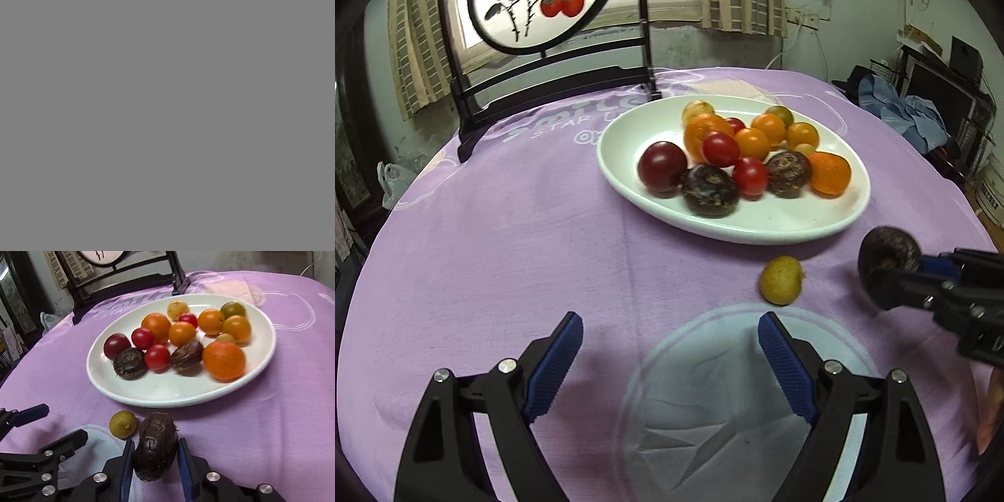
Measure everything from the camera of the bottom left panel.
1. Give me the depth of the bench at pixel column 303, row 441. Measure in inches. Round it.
Looks like 4 inches.
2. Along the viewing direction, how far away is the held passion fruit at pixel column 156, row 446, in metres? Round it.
I'd say 0.10 metres.
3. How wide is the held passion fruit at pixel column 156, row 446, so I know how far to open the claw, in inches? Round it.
Roughly 1 inch.
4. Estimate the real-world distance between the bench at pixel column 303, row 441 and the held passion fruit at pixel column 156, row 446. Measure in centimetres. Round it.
My estimate is 12 centimetres.
